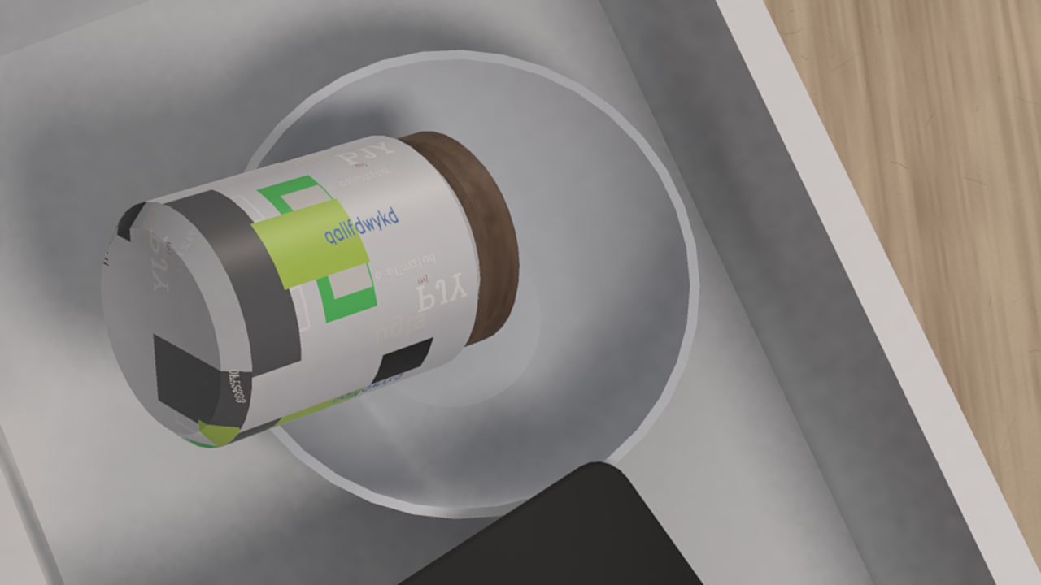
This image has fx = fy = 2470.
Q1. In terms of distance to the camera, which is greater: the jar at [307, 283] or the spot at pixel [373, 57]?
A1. Of the pair the jar at [307, 283] and the spot at pixel [373, 57], the one farther out is the spot at pixel [373, 57].

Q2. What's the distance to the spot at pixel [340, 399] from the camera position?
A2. The estimated depth of the spot at pixel [340, 399] from the camera is 702 millimeters.

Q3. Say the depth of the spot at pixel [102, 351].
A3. From the viewpoint of this photo, the spot at pixel [102, 351] is 786 millimeters away.

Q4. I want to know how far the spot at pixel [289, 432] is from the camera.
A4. The spot at pixel [289, 432] is at a depth of 735 millimeters.

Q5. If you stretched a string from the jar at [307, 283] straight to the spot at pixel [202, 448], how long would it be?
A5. Going straight from the jar at [307, 283] to the spot at pixel [202, 448] covers 128 millimeters.

